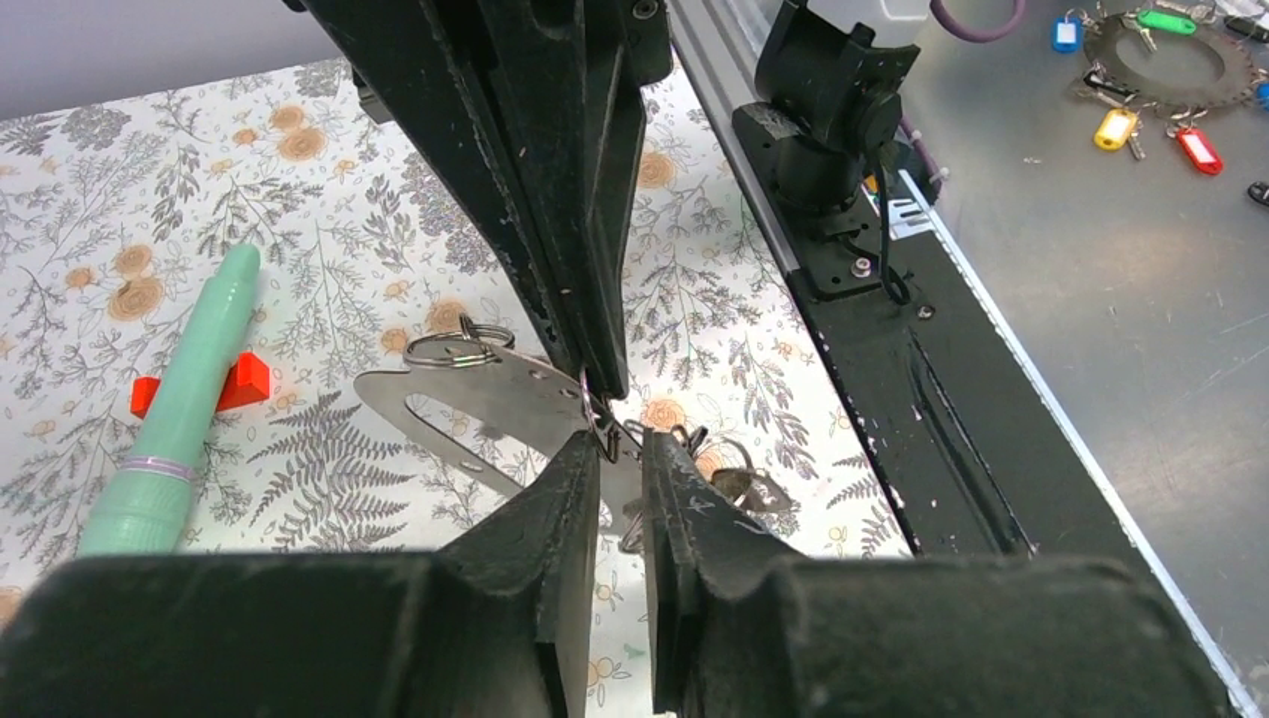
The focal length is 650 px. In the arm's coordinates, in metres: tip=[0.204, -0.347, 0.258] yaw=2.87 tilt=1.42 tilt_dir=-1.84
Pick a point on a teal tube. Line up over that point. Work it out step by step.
Teal tube: pixel (138, 515)
Going straight down, the gripper lands at: (654, 626)
Error right in the picture ≈ -0.287 m
Error up in the picture ≈ 0.052 m
Picture right, in the arm's axes = (cos(yaw), sin(yaw)) = (cos(2.87), sin(2.87)) = (-0.963, 0.268)
Picture up, in the arm's axes = (-sin(yaw), cos(yaw)) = (-0.268, -0.963)
Move = error right × picture right + error up × picture up = -0.287 × (-0.963, 0.268) + 0.052 × (-0.268, -0.963) = (0.262, -0.127) m
Target = tip + move = (0.204, -0.347) + (0.262, -0.127) = (0.466, -0.474) m
Distance to move = √(0.262² + (-0.127)²) = 0.291 m
Lined up to begin with (within 0.02 m)? 0.291 ≥ 0.02, so no
